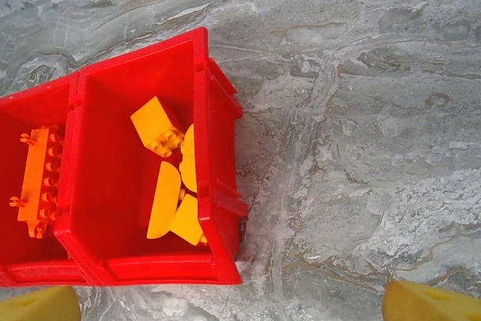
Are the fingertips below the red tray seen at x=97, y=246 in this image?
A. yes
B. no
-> A.
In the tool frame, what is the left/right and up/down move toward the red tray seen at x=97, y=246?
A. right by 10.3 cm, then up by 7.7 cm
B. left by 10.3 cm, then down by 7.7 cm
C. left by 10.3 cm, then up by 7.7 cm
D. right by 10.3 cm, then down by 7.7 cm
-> B.
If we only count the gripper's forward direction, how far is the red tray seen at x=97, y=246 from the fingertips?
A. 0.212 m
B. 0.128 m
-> B.
